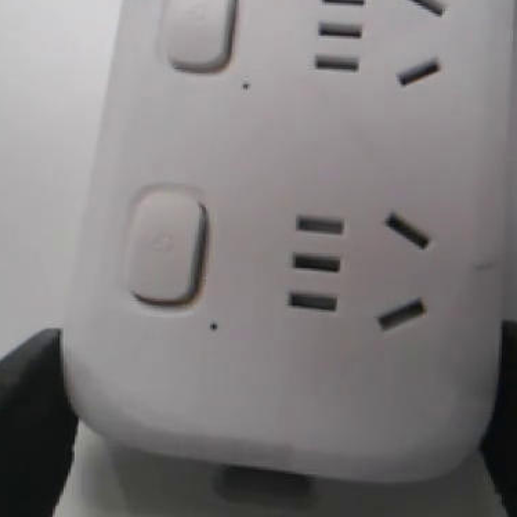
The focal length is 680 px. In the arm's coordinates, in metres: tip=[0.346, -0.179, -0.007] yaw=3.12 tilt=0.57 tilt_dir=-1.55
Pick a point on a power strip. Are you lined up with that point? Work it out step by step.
Power strip: at (288, 292)
Spot straight below the gripper: (280, 402)
Offset right in the image ≈ 0.001 m
Offset up in the image ≈ 0.018 m
Image right, in the arm's axes = (cos(yaw), sin(yaw)) = (cos(3.12), sin(3.12)) = (-1.000, 0.022)
Image up, in the arm's axes = (-sin(yaw), cos(yaw)) = (-0.022, -1.000)
Move = offset right * image right + offset up * image up = 0.001 * (-1.000, 0.022) + 0.018 * (-0.022, -1.000) = (-0.001, -0.018) m
Goal = tip + move = (0.346, -0.179) + (-0.001, -0.018) = (0.345, -0.197) m
Distance to move = sqrt((-0.001)^2 + (-0.018)^2) = 0.018 m
Lined up (within 0.02 m)? 0.018 < 0.02, so yes
